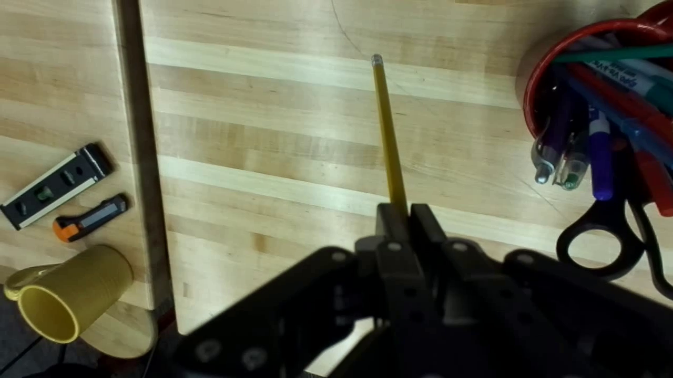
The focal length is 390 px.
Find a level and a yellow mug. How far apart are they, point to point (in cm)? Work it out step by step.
Level: pixel (54, 186), depth: about 51.0 cm
Yellow mug: pixel (79, 293), depth: about 49.2 cm
Gap across the image: about 14.4 cm
Depth gap = 51.0 - 49.2 = 1.8 cm
Total distance = sqrt(gap across the image^2 + depth gap^2) = sqrt(14.4^2 + 1.8^2) = 14.5 cm
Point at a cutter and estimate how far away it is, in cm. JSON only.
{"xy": [92, 216], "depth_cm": 51.6}
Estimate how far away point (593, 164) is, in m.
0.24
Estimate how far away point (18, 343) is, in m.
2.16
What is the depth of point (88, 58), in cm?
43.5
